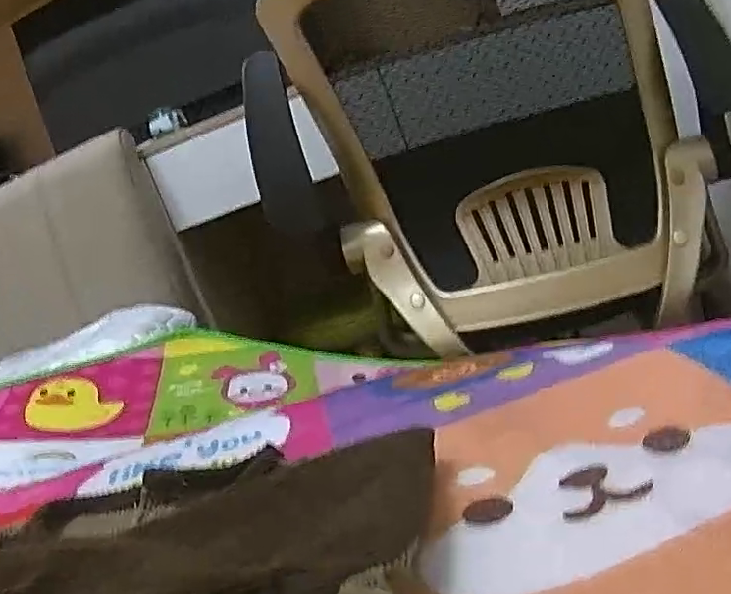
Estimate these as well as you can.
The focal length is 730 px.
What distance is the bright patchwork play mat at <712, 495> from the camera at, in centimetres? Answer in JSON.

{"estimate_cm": 24.7}

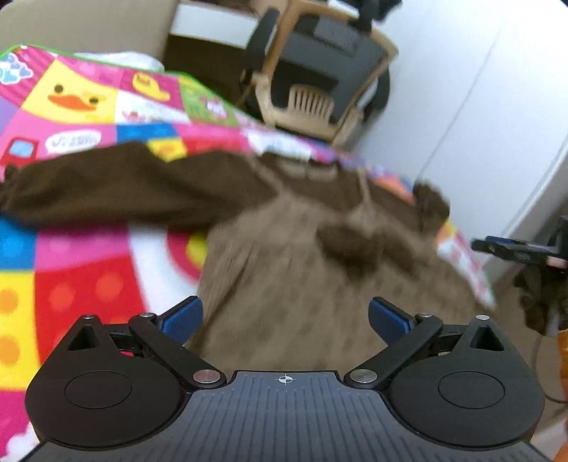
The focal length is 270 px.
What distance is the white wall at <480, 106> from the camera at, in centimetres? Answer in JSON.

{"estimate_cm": 59.2}

